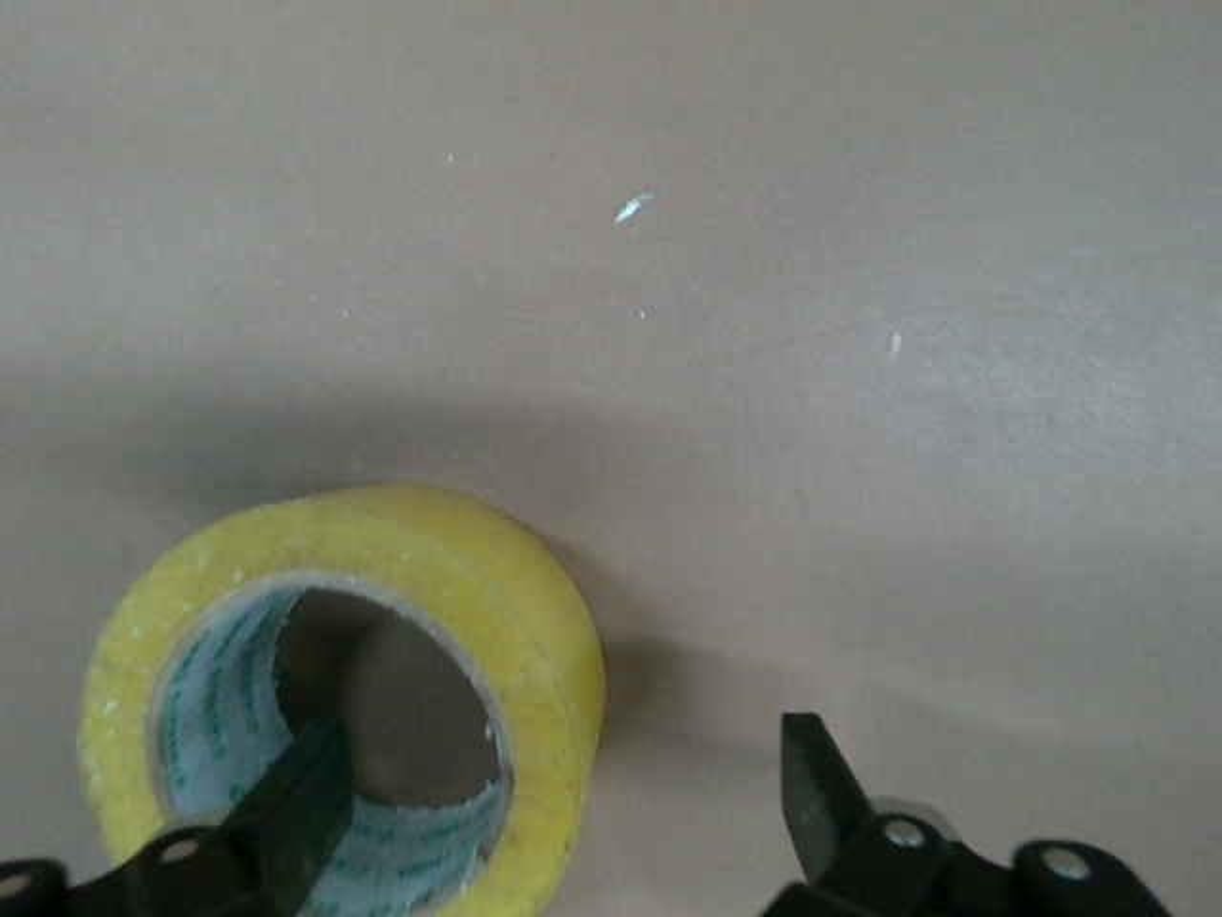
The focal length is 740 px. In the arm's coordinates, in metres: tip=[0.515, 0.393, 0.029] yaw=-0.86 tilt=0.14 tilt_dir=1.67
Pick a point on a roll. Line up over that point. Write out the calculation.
Roll: at (184, 725)
Going straight down, the gripper lands at: (567, 730)
Error right in the picture ≈ -0.082 m
Error up in the picture ≈ 0.003 m
Picture right, in the arm's axes = (cos(yaw), sin(yaw)) = (cos(-0.86), sin(-0.86)) = (0.652, -0.758)
Picture up, in the arm's axes = (-sin(yaw), cos(yaw)) = (0.758, 0.652)
Move = error right · picture right + error up · picture up = -0.082 · (0.652, -0.758) + 0.003 · (0.758, 0.652) = (-0.051, 0.064) m
Target = tip + move = (0.515, 0.393) + (-0.051, 0.064) = (0.464, 0.457) m
Length of the move = √((-0.051)² + 0.064²) = 0.082 m
Lined up before moving (within 0.02 m)? 0.082 ≥ 0.02, so no
